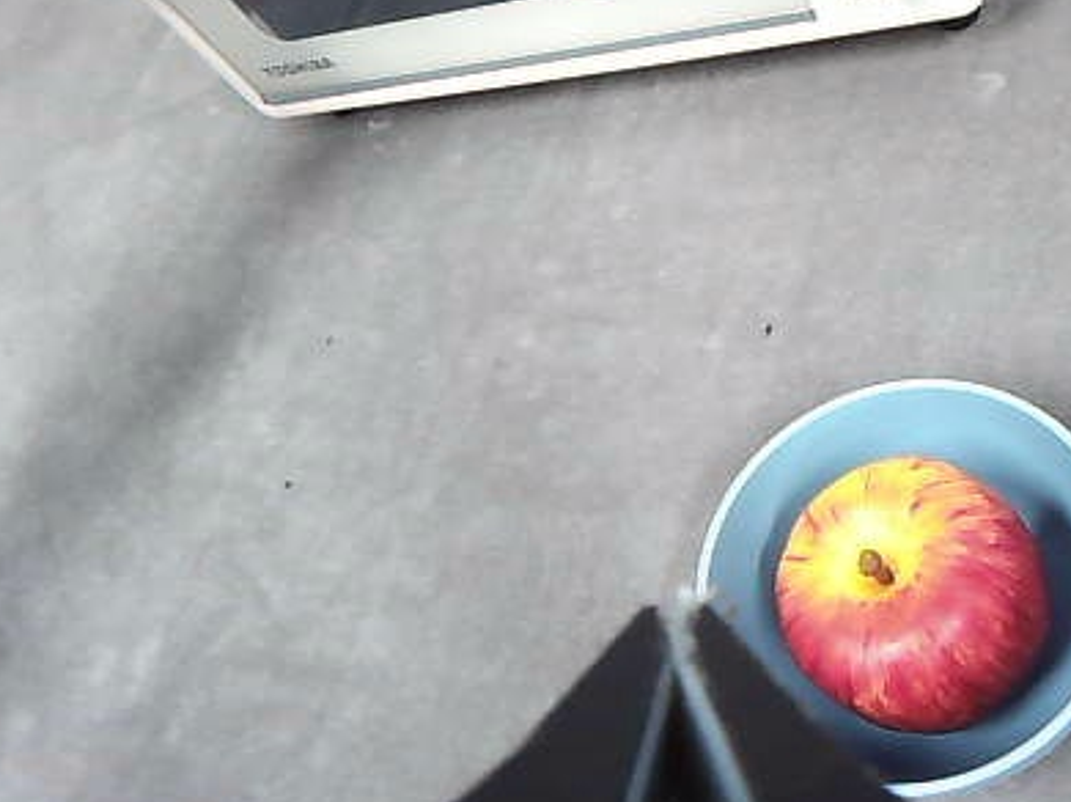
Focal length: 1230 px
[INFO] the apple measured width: 0.073 m
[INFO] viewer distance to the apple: 0.326 m
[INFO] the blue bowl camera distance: 0.369 m
